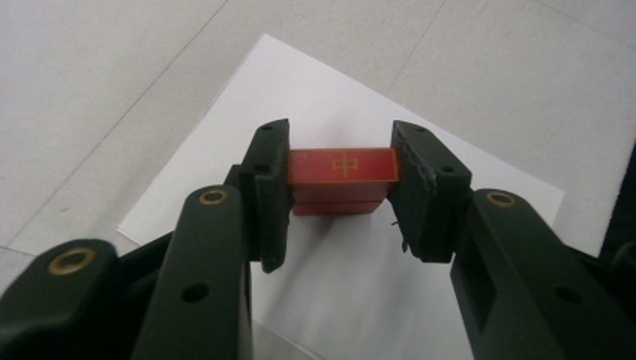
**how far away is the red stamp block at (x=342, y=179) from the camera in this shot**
It's roughly 100 millimeters from the lens.

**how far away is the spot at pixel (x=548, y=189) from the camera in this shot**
It's roughly 136 millimeters from the lens.

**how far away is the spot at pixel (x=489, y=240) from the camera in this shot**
It's roughly 66 millimeters from the lens.

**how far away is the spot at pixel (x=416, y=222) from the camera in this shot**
It's roughly 89 millimeters from the lens.

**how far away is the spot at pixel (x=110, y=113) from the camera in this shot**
It's roughly 139 millimeters from the lens.

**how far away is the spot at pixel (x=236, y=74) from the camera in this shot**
It's roughly 146 millimeters from the lens.

